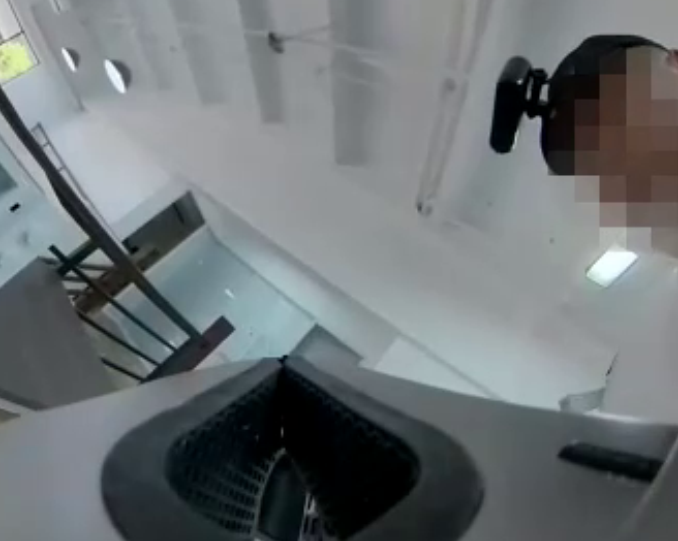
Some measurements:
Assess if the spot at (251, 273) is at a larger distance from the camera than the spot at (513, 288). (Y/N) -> Y.
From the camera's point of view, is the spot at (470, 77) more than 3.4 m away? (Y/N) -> N.
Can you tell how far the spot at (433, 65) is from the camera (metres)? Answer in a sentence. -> The camera is separated from the spot at (433, 65) by 2.21 m.
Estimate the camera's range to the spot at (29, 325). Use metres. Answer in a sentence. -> The spot at (29, 325) lies at roughly 0.60 m from the camera.
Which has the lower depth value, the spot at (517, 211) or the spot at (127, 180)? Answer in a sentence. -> Out of the spot at (517, 211) and the spot at (127, 180), closest to the camera is the spot at (517, 211).
